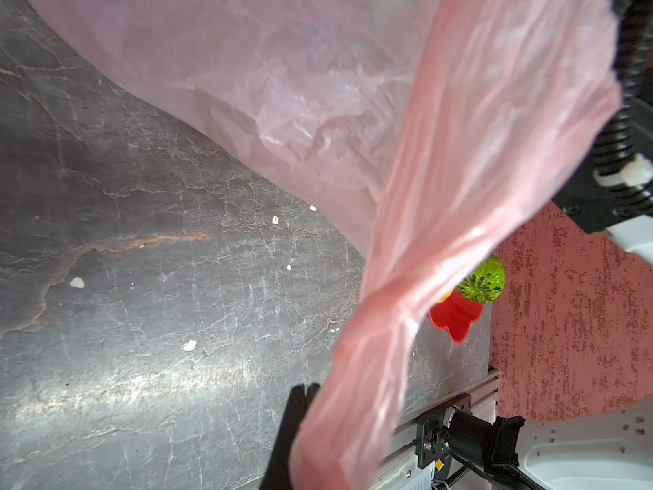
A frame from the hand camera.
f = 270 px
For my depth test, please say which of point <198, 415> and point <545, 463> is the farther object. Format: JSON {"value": "point <545, 463>"}
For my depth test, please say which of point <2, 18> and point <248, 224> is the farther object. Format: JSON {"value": "point <248, 224>"}
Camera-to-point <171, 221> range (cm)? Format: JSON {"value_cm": 18.5}
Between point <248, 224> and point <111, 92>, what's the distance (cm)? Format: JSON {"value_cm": 11.9}
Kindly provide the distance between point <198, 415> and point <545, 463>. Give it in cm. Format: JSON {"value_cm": 36.7}
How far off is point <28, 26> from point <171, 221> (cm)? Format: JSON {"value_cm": 11.7}
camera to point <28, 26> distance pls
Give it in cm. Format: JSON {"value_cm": 13.2}
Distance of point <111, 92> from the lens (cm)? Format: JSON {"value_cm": 15.8}
